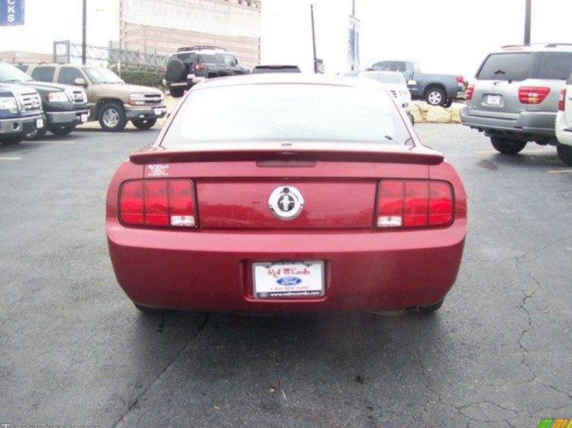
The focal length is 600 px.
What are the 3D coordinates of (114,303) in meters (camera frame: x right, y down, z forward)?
(-1.17, 0.61, 4.11)

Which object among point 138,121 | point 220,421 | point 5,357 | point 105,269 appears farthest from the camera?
point 138,121

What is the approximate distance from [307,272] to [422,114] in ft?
57.2

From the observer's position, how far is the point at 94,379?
3.06 m

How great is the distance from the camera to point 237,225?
9.46 ft

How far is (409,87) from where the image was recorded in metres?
23.3

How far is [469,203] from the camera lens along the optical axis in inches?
286

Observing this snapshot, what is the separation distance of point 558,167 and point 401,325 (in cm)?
749

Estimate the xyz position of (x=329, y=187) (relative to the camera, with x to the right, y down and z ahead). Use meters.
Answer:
(0.21, -0.13, 2.90)

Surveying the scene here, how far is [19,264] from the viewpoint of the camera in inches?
196

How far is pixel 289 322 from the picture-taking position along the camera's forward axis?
374 cm

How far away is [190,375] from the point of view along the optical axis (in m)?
3.08

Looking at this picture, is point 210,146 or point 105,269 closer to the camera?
point 210,146

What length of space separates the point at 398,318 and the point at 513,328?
69 cm

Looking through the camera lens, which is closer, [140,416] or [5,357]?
[140,416]

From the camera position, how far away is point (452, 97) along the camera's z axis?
23.7 m

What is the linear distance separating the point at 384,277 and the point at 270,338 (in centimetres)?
94

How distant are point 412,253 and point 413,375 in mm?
663

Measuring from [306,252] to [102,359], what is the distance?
1.34 meters

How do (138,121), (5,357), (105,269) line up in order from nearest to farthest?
(5,357) < (105,269) < (138,121)

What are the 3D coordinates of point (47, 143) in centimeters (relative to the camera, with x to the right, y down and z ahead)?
(-532, -157, 1347)

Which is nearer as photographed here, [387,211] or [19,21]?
[387,211]

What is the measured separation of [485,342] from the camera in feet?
11.5
